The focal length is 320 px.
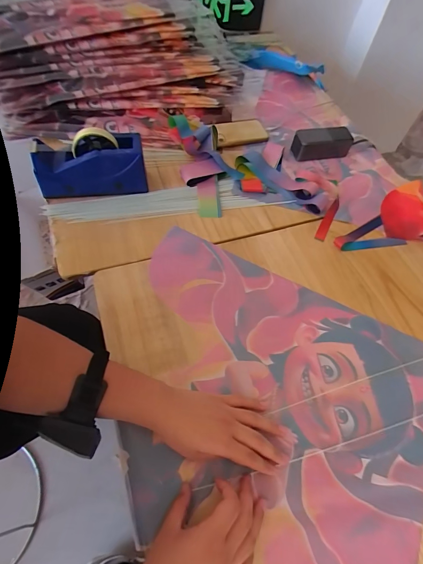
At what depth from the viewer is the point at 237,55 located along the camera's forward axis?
2.945ft

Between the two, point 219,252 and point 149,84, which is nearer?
point 219,252

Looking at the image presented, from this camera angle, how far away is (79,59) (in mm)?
717

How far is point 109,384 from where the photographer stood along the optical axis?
1.311ft

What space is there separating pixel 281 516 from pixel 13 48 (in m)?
0.97

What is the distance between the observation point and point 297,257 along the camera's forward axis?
619 millimetres

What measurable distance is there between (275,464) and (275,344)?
173 millimetres

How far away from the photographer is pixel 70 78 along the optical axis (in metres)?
0.69

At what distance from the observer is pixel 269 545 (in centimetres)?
39.4

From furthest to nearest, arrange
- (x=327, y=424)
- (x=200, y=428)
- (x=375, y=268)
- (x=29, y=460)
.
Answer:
(x=29, y=460), (x=375, y=268), (x=327, y=424), (x=200, y=428)

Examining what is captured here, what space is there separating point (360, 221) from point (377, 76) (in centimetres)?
109.1

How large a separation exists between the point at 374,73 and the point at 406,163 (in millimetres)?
440

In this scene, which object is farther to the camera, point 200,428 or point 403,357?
point 403,357

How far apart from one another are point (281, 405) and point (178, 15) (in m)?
0.86

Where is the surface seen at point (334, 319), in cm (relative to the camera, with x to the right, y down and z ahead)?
(21.1, 6.5, 55.5)

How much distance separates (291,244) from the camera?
2.078ft

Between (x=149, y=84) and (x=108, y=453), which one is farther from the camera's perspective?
(x=108, y=453)

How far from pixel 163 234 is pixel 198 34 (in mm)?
556

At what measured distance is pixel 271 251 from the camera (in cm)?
62.1

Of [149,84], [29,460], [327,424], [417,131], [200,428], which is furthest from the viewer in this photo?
[417,131]

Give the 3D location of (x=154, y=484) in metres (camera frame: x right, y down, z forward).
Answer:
(-0.074, 0.262, 0.417)

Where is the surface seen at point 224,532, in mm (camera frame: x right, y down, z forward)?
(14, 269, 346)

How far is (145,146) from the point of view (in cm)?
73.4
